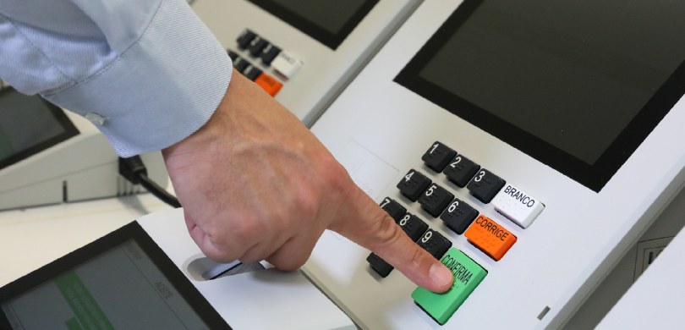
line length the white branco button at column 517, row 206 to the green confirma button at column 457, row 289 (cm):
5.8
the white branco button at column 517, row 206 depth from viewpoint (cm):
60.5
depth of the green confirma button at column 457, row 289 (cm):
59.7
the spot at column 566, row 107 camera range (cm):
63.1
the spot at column 208, row 193 to the spot at column 566, row 107 straight line (cm):
22.3
depth at the spot at column 208, row 193 (cm):
54.4
